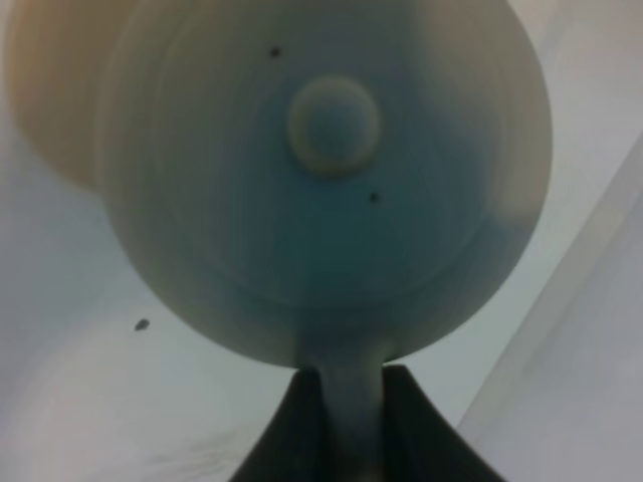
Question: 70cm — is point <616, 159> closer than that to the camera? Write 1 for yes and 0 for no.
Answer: 1

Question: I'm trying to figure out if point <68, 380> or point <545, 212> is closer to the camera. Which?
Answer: Point <68, 380> sits closer.

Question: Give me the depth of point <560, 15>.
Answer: The depth is 33.0cm.

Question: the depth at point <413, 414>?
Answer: 9.5cm from the camera.

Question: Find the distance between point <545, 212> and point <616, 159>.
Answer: ~7.0cm

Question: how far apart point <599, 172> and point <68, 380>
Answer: Around 37.7cm, point to point.

